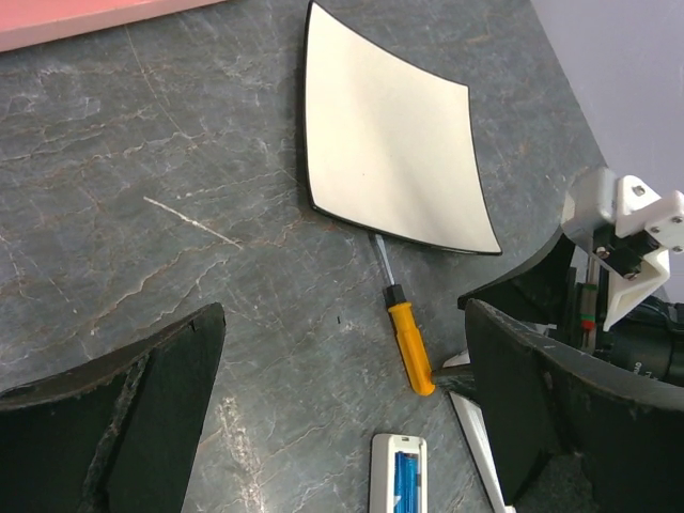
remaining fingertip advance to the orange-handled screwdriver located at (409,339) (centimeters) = 8.0
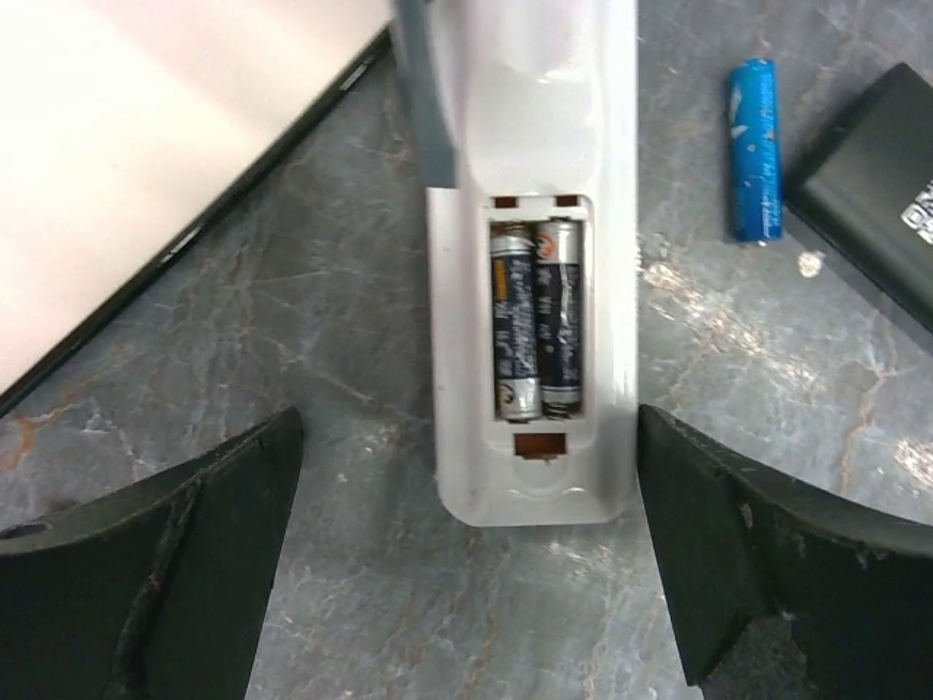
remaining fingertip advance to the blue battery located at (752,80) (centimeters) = 5.3
